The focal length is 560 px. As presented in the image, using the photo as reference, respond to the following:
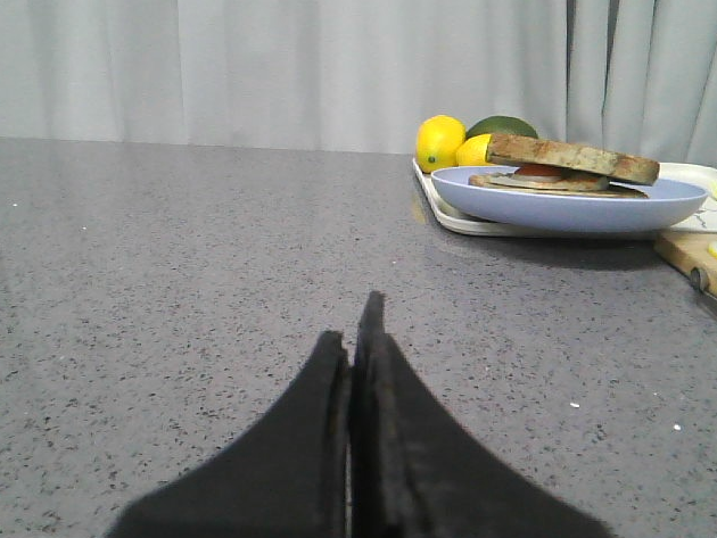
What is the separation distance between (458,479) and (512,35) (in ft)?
2.476

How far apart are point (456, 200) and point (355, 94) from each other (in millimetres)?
360

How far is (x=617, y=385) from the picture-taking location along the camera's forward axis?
0.284 metres

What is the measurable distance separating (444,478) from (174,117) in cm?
77.1

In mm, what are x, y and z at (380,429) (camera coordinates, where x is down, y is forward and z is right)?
(24, 85, 3)

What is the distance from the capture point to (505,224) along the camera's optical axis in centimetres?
46.5

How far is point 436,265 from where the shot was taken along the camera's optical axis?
416 mm

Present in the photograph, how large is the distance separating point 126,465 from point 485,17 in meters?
0.679

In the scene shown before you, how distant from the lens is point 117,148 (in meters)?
0.745

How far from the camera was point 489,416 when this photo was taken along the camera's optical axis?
0.257 meters

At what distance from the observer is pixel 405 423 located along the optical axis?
0.082 m

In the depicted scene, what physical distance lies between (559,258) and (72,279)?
1.157 feet

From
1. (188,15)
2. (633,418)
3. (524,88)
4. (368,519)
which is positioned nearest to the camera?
(368,519)

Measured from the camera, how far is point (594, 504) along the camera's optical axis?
21.4 cm

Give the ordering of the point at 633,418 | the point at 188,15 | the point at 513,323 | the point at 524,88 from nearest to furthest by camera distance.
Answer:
the point at 633,418
the point at 513,323
the point at 188,15
the point at 524,88

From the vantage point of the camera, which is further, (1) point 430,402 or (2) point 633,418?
(2) point 633,418

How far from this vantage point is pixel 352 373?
122mm

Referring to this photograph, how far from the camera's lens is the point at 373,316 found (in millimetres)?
128

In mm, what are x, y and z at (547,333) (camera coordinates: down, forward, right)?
(38, 327, 110)

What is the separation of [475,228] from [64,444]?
0.337 m

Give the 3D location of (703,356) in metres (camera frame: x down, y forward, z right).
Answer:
(0.048, 0.311, 0.190)

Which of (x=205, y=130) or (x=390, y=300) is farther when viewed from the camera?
(x=205, y=130)

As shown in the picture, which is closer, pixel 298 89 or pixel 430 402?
pixel 430 402
